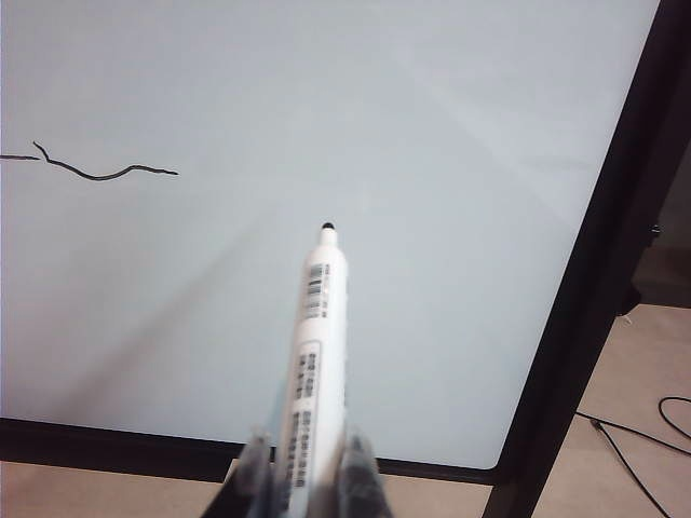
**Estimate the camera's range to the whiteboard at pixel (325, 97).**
The distance from the camera to the whiteboard at pixel (325, 97) is 28.5 centimeters.

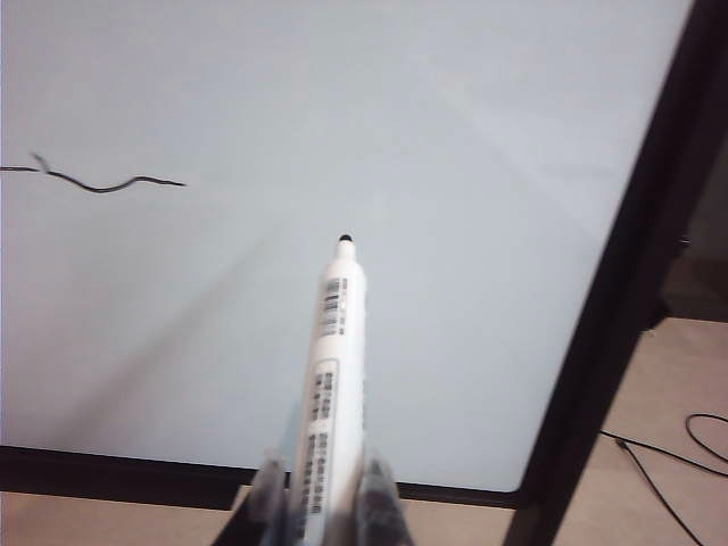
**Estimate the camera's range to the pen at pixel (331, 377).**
The distance from the camera to the pen at pixel (331, 377) is 10.5 centimeters.

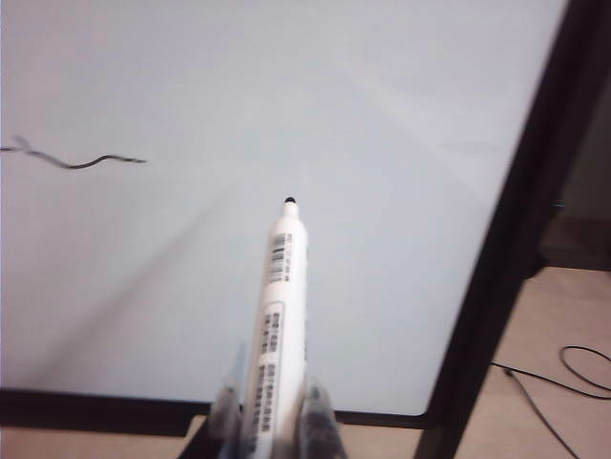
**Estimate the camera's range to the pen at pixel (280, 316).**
The distance from the camera to the pen at pixel (280, 316) is 10.6 centimeters.

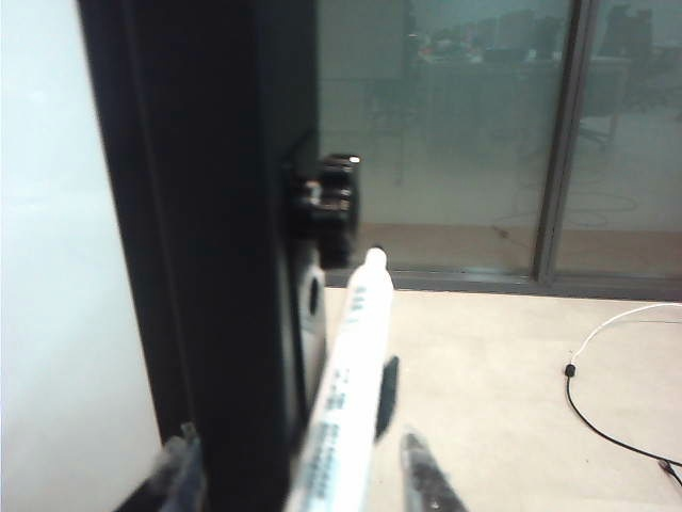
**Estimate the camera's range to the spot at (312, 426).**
The distance from the camera to the spot at (312, 426) is 9.9 centimeters.

